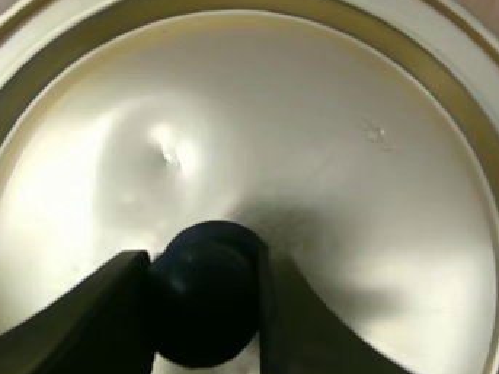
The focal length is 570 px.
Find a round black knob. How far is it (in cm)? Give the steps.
Location: (205, 294)
Endpoints: (198, 366), (210, 221)
Apparent span = sqrt((210 - 198)^2 + (366 - 221)^2) = 145 px
Actual span: about 3.1 cm
Distance from the camera = focal length * actual span / apparent span = 570 * 3.1 / 145 = 12.2 cm
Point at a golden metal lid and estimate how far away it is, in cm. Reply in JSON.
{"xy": [373, 146], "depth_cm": 14.0}
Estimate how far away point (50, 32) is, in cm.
14.4
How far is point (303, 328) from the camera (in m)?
0.084
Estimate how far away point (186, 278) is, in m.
0.116
